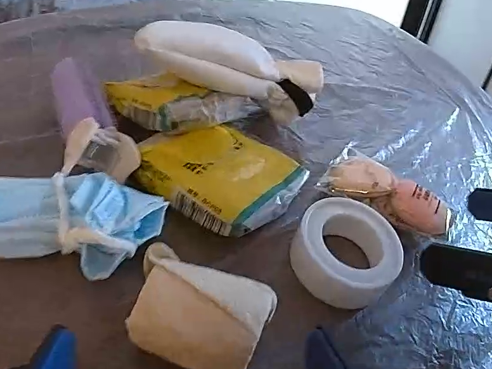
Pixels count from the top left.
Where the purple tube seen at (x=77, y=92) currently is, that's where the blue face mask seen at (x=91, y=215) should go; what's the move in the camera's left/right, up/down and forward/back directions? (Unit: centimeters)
2.5 left, 6.8 up and 5.8 forward
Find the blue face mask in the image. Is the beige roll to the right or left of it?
right
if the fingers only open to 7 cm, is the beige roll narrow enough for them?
Yes
